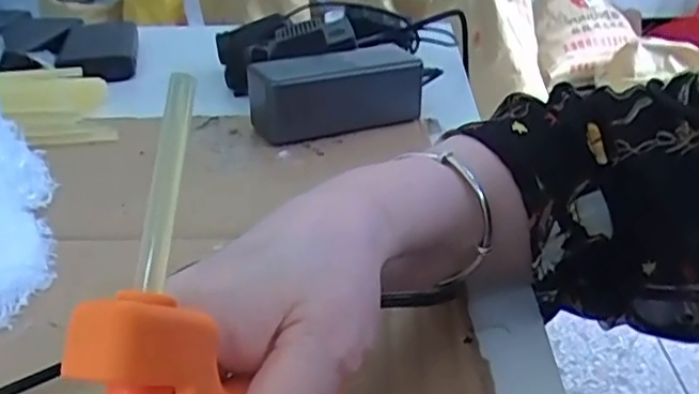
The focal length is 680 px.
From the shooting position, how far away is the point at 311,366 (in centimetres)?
18.4

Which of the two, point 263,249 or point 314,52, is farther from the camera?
point 314,52

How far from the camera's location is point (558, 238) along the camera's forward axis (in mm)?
312

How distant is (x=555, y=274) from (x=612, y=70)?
259.3 cm

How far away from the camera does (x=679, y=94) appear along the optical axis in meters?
0.306

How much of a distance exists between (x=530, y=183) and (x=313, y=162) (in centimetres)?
21.4

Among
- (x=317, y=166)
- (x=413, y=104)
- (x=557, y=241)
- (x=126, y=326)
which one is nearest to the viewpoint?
(x=126, y=326)

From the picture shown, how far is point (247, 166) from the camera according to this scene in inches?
18.95

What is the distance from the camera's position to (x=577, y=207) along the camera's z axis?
1.037 ft

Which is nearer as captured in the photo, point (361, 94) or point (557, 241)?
point (557, 241)

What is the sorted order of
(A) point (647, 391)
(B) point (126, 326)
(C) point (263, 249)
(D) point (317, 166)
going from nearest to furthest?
(B) point (126, 326) < (C) point (263, 249) < (D) point (317, 166) < (A) point (647, 391)

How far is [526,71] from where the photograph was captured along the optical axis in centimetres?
252.9

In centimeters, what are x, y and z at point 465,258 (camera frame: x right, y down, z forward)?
(5.1, 2.7, 29.8)

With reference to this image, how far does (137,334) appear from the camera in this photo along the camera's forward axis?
149 millimetres

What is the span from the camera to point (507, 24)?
7.945 ft

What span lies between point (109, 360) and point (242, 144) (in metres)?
0.377

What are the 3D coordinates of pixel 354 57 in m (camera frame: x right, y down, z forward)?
(0.004, -0.111, 0.543)

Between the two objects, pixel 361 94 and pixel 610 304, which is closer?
pixel 610 304

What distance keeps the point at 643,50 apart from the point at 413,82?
2.461 metres

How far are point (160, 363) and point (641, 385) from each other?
1423 millimetres

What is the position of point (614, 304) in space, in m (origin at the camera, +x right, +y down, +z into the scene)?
(0.138, 0.056, 0.354)

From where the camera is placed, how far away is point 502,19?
7.835ft

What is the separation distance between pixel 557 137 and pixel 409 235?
111 millimetres
